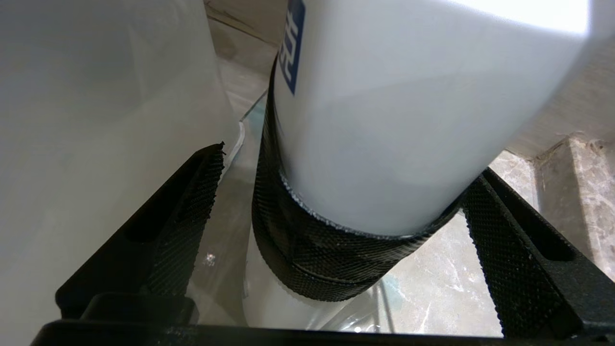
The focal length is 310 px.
Q1. From where the camera is, is the spot at column 276, row 22 the more distant one compared to the stone ledge at column 567, row 164?
A1. yes

Q2. Depth estimate for the spot at column 597, row 147, please. Use mm.
A2. 296 mm

Q3. which of the spot at column 562, row 328 and the spot at column 596, row 191 does the camera see from farther away
A3. the spot at column 596, row 191

Q4. What is the distance between the camera and the spot at column 566, row 102? Use mm.
A4. 287 mm

Q5. Looking at this photo, what's the depth of the spot at column 543, row 239? Use mm.
A5. 83 mm

Q6. How far would I have to move to get from the spot at column 276, row 22 to the spot at column 566, row 102 in a straight line? Use mm.
A6. 319 mm

Q7. is the spot at column 571, row 93 closer than 200 mm to the camera
A7. no

Q8. What's the straight distance from the spot at column 543, row 239 over to the stone ledge at column 567, row 164? Use mm.
A8. 279 mm

